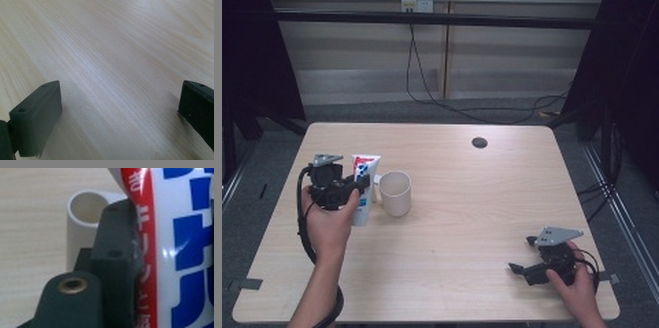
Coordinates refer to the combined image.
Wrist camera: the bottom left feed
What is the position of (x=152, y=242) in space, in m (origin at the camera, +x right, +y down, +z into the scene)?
(0.011, -0.001, 0.087)

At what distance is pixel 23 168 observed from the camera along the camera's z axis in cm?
30.8

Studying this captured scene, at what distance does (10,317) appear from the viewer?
0.245 meters

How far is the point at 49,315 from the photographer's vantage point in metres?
0.065

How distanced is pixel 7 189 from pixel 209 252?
238 millimetres

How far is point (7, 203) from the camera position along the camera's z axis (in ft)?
0.945

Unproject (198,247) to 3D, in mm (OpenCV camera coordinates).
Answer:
(23, 0, 87)

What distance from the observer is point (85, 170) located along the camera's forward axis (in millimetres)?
317

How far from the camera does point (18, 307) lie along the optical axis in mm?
249

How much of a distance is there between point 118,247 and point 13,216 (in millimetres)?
218

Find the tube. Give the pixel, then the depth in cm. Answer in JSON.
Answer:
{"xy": [175, 257], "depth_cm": 8.6}

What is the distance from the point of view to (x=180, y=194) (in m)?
0.086

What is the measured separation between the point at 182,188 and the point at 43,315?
0.045 meters

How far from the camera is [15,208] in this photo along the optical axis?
28.7 cm

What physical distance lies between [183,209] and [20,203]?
0.732ft
